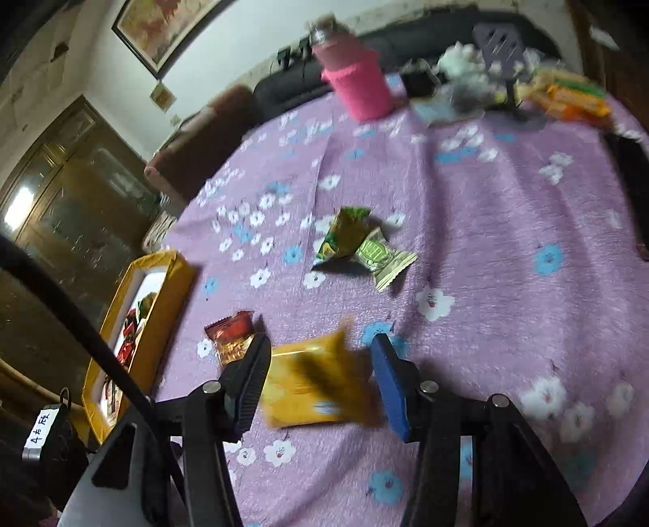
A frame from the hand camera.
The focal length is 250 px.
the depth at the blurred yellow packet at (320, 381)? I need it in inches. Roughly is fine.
5
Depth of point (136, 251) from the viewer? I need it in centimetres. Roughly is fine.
247
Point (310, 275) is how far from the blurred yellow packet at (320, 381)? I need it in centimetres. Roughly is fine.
10
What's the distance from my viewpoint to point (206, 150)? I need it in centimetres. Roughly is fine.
127
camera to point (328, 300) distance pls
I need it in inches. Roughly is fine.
7
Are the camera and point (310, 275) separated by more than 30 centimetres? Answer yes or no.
No
